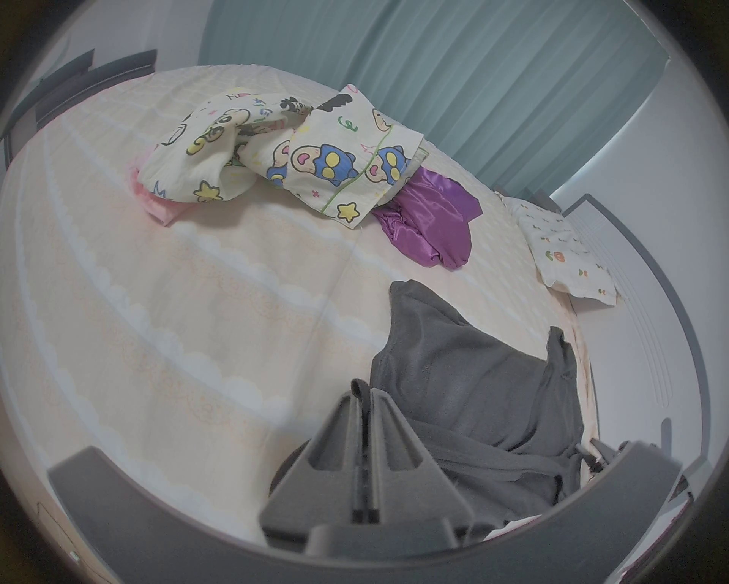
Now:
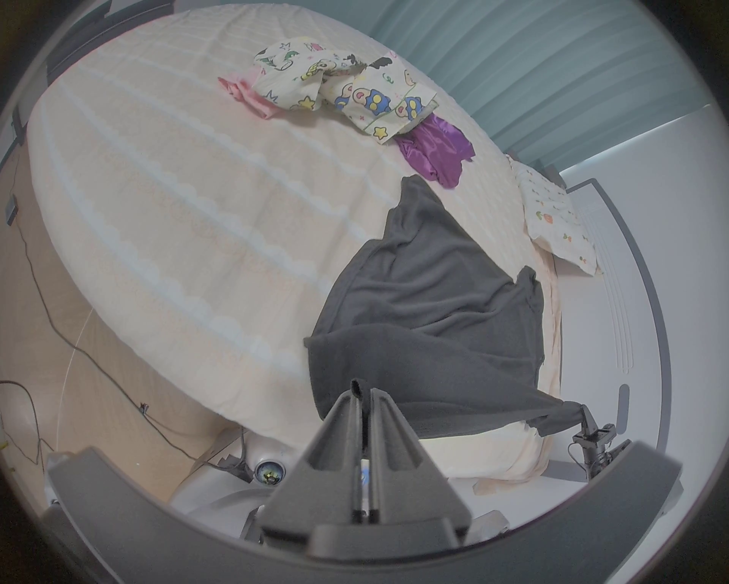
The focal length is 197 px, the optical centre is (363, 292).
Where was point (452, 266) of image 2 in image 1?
[480, 408]
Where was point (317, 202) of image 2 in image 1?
[235, 394]
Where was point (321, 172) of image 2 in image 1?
[242, 322]
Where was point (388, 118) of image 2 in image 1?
[356, 188]
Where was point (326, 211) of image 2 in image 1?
[253, 410]
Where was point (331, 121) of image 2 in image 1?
[270, 206]
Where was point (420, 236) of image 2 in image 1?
[429, 393]
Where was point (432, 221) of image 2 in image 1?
[446, 353]
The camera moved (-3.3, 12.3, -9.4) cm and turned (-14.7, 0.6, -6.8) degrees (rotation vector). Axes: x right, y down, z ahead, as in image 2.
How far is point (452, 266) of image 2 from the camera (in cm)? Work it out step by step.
Same point in image 1: (480, 408)
Lens distortion: too large to triangulate
Estimated depth: about 28.2 cm
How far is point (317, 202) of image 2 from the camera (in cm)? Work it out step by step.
Same point in image 1: (235, 394)
Lens distortion: too large to triangulate
Estimated depth: about 20.2 cm
